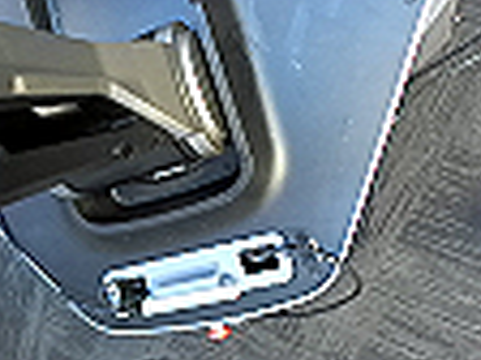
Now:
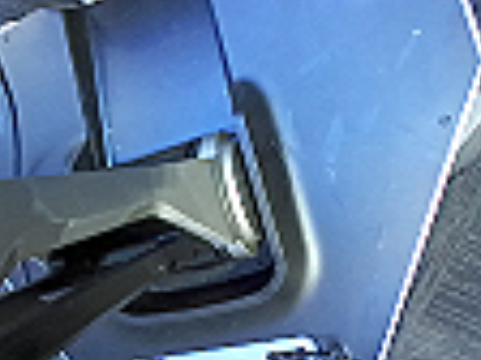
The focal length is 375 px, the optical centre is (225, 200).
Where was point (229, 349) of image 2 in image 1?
[201, 250]
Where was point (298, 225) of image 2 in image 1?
[264, 122]
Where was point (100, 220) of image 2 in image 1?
[39, 80]
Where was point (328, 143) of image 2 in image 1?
[293, 33]
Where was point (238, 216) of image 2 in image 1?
[199, 109]
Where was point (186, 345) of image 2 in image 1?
[158, 251]
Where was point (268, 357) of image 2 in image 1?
[239, 255]
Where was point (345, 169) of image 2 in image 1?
[310, 60]
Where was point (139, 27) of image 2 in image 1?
out of view
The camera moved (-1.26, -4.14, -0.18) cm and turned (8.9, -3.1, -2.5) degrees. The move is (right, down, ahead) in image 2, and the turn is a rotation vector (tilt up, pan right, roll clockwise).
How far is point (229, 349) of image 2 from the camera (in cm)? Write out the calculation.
Match in image 1: (201, 250)
Lens distortion: small
With the camera's turn undone = (201, 250) rotated by (-8.9, 3.1, 2.5) degrees = (217, 310)
Disparity in y = 310 - 349 = -39 px
Pixels from centre = 310 - 200 = 110 px
Depth = (focal length * move down - pixels from centre * move ahead) / disparity = (375 * (-4.14) - 110 * (-0.18)) / (-39) = (-1552.5 - (-19.8)) / (-39) = -1532.7 / (-39) = 39.3 cm
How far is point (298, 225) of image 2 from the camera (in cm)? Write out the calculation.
Match in image 1: (264, 122)
Lens distortion: small
With the camera's turn undone = (264, 122) rotated by (-8.9, 3.1, 2.5) degrees = (286, 183)
Disparity in y = 183 - 225 = -42 px
Pixels from centre = 183 - 200 = -17 px
Depth = (focal length * move down - pixels from centre * move ahead) / disparity = (375 * (-4.14) - (-17) * (-0.18)) / (-42) = (-1552.5 - 3.06) / (-42) = -1555.56 / (-42) = 37.0 cm
